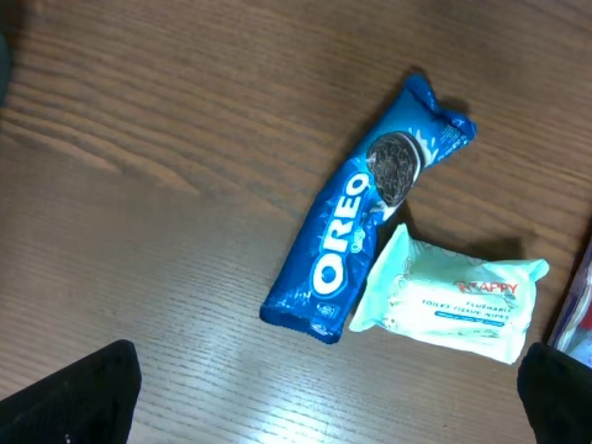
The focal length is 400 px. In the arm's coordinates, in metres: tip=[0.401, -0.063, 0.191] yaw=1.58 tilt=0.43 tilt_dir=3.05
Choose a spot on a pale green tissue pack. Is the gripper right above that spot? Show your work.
Pale green tissue pack: pixel (452, 300)
Spot straight below the gripper: (314, 265)
Offset right in the image ≈ 0.090 m
Offset up in the image ≈ -0.021 m
Image right, in the arm's axes = (cos(yaw), sin(yaw)) = (cos(1.58), sin(1.58)) = (-0.009, 1.000)
Image up, in the arm's axes = (-sin(yaw), cos(yaw)) = (-1.000, -0.009)
Move = offset right · image right + offset up · image up = 0.090 · (-0.009, 1.000) + (-0.021) · (-1.000, -0.009) = (0.020, 0.090) m
New position = tip + move = (0.401, -0.063) + (0.020, 0.090) = (0.421, 0.027) m
Length of the move = √(0.020² + 0.090²) = 0.092 m
Lined up (within 0.02 m)? 0.092 ≥ 0.02, so no
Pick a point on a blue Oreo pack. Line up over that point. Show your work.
Blue Oreo pack: pixel (421, 131)
Spot straight below the gripper: (314, 265)
Offset right in the image ≈ 0.069 m
Offset up in the image ≈ 0.089 m
Image right, in the arm's axes = (cos(yaw), sin(yaw)) = (cos(1.58), sin(1.58)) = (-0.009, 1.000)
Image up, in the arm's axes = (-sin(yaw), cos(yaw)) = (-1.000, -0.009)
Move = offset right · image right + offset up · image up = 0.069 · (-0.009, 1.000) + 0.089 · (-1.000, -0.009) = (-0.090, 0.068) m
New position = tip + move = (0.401, -0.063) + (-0.090, 0.068) = (0.311, 0.005) m
Length of the move = √((-0.090)² + 0.068²) = 0.113 m
Lined up to begin with (within 0.02 m)? 0.113 ≥ 0.02, so no
